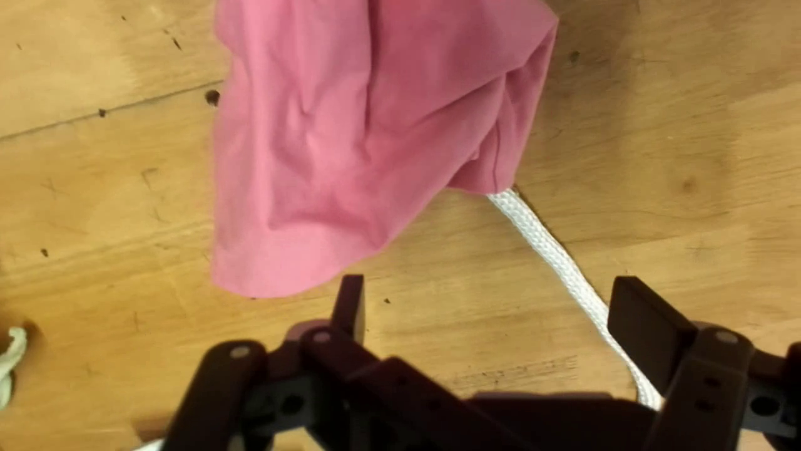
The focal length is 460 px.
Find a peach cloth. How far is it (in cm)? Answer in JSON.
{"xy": [382, 89], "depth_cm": 23.0}
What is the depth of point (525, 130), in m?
0.24
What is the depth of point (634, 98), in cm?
25.4
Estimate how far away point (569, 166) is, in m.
0.27
